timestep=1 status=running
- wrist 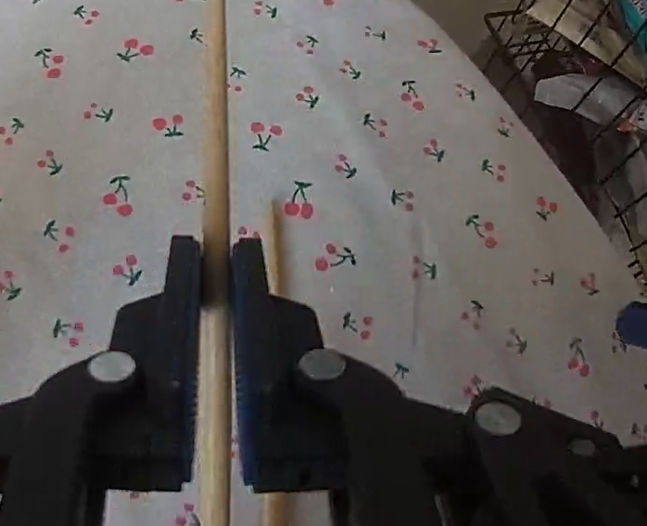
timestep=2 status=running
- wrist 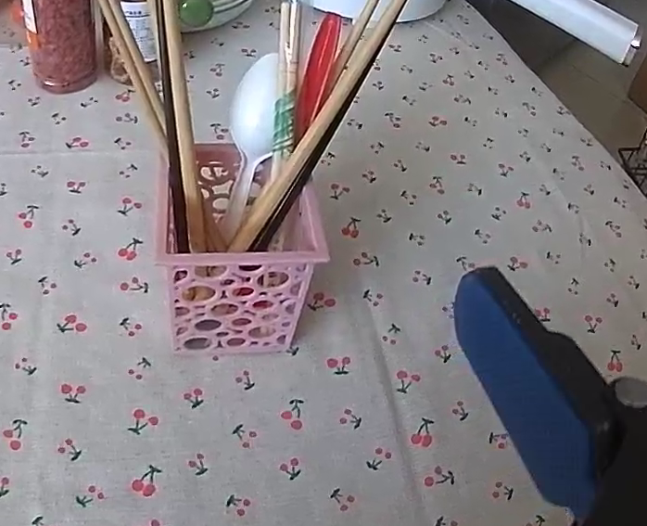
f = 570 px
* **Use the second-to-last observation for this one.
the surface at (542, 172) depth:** 28.0 centimetres.
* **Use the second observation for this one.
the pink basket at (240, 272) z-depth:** 26.0 centimetres.
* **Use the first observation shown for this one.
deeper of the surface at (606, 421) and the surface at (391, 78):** The surface at (391, 78).
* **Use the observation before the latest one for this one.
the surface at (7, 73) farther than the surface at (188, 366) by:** 13.3 centimetres.
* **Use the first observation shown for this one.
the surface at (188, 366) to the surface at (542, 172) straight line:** 24.3 centimetres.
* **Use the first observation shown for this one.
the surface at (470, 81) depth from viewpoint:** 28.9 centimetres.
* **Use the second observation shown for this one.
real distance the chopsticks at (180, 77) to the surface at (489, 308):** 18.6 centimetres.
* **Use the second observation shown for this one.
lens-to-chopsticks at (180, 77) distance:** 23.7 centimetres.
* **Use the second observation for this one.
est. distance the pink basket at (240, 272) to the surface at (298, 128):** 7.5 centimetres.
